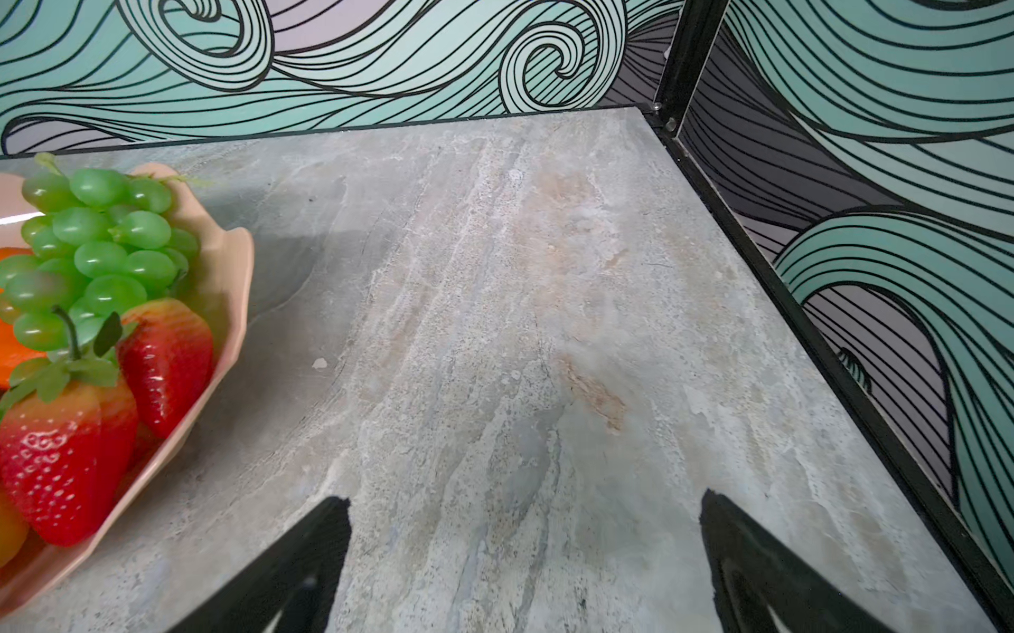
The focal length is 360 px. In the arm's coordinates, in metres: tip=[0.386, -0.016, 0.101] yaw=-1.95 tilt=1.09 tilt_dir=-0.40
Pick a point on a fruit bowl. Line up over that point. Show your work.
Fruit bowl: at (216, 297)
Where the gripper would land: (508, 548)
Gap right in the image ≈ -0.156 m
Gap up in the image ≈ 0.103 m
Image right, in the arm's axes = (cos(yaw), sin(yaw)) = (cos(-1.95), sin(-1.95)) = (-0.370, -0.929)
Image up, in the arm's axes = (-sin(yaw), cos(yaw)) = (0.929, -0.370)
Move = gap right * image right + gap up * image up = -0.156 * (-0.370, -0.929) + 0.103 * (0.929, -0.370) = (0.153, 0.107) m
Target = tip + move = (0.386, -0.016) + (0.153, 0.107) = (0.539, 0.091) m
Length of the move = sqrt(0.153^2 + 0.107^2) = 0.187 m
Lined up to begin with (within 0.02 m)? 0.187 >= 0.02, so no
